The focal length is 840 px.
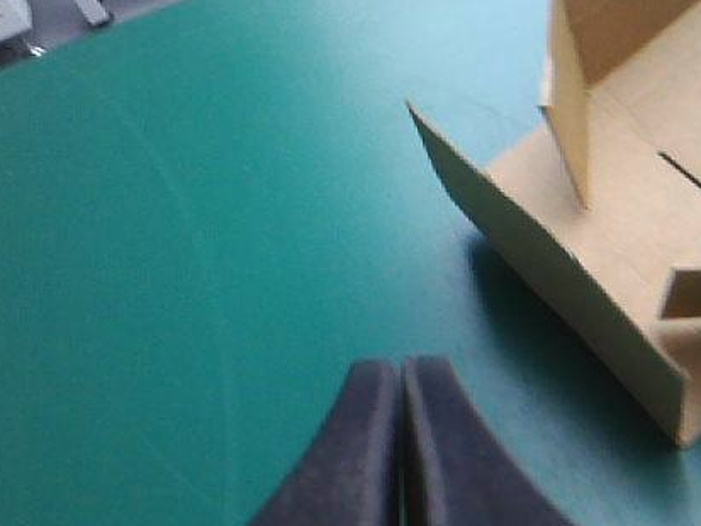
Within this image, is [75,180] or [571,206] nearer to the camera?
[571,206]

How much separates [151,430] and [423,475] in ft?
1.37

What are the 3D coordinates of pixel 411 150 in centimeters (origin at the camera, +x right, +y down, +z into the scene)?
(4.0, -7.3, 54.0)

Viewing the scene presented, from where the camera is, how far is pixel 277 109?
0.60m

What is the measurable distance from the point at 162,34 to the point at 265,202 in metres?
0.23

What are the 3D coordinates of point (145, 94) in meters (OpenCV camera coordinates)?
(-0.159, -0.132, 0.654)

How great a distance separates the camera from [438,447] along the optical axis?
9.2cm

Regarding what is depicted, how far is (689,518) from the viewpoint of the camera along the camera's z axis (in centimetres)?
37.4

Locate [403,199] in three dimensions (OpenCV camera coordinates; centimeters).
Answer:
(3.3, -4.0, 52.0)

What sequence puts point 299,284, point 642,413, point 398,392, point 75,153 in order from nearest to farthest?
point 398,392 → point 642,413 → point 299,284 → point 75,153

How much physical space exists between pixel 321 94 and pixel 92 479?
29.1 centimetres

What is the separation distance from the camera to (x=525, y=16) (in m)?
0.58

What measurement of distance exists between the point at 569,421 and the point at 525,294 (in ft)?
0.25

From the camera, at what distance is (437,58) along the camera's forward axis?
580 mm

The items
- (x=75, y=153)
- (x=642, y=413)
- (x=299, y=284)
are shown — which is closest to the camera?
(x=642, y=413)

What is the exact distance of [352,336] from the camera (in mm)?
476

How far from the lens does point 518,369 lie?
0.44 m

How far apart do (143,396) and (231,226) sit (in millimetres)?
120

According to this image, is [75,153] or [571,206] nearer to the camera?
[571,206]

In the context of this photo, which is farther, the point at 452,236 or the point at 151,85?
the point at 151,85

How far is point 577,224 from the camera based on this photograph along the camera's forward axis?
1.516 ft

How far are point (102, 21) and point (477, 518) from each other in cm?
226.4

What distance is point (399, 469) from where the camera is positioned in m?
0.10
